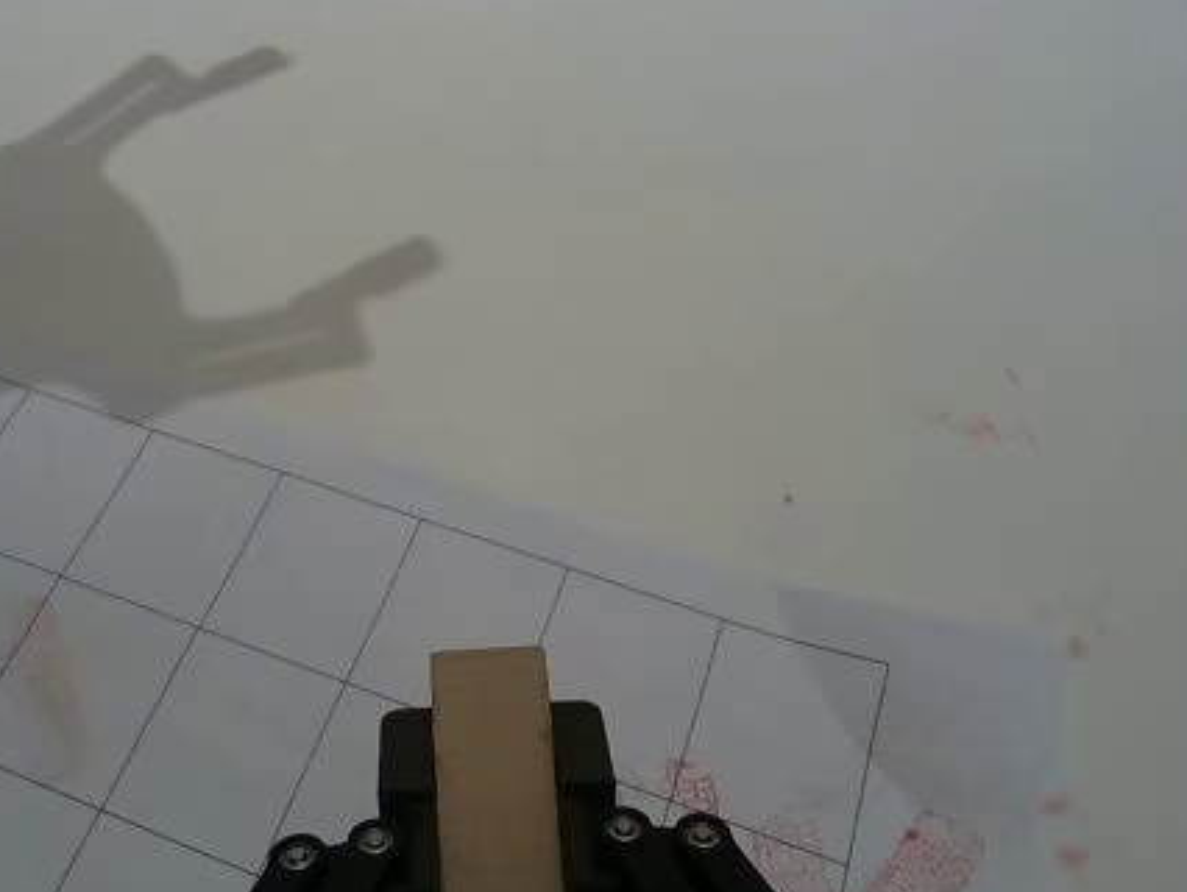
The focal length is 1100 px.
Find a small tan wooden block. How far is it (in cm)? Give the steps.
Position in the image: (494, 701)
Endpoints: (439, 810), (556, 804)
Size in pixels = √((556 - 439)² + (810 - 804)²) = 117 px
Real size ≈ 1.6 cm
Depth = focal length × real size / size in pixels = 1100 × 1.6 / 117 = 15.0 cm
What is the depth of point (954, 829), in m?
0.203
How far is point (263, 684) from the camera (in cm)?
22.6
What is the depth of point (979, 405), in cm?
24.3
